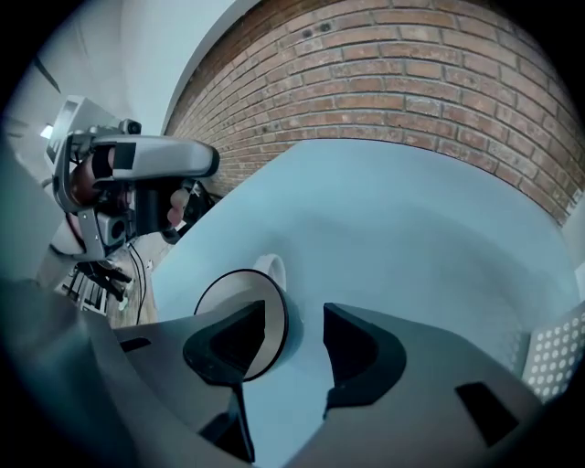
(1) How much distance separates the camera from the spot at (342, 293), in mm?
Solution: 165
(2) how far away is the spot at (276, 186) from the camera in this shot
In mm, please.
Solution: 368
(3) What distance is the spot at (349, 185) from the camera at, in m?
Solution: 0.291
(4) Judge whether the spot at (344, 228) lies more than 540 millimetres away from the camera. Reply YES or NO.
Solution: NO.
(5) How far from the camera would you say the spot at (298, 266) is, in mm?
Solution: 206
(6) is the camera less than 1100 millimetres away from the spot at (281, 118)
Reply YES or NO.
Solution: YES.
